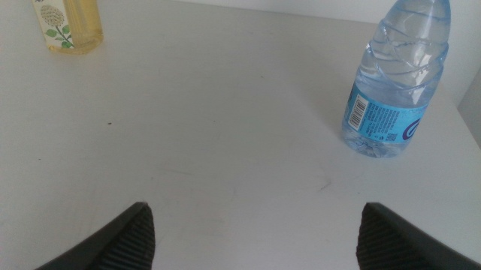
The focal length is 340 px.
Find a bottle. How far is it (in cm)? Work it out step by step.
Pixel: (400, 70)
Edge pixels: (362, 60), (435, 88)
Apparent size = sqrt((435 - 362)^2 + (88 - 60)^2) = 78 px
Real size ≈ 6.1 cm
Distance = focal length * real size / apparent size = 340 * 6.1 / 78 = 26.6 cm
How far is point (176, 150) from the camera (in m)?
0.30
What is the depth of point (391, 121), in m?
0.28
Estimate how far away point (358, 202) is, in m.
0.28
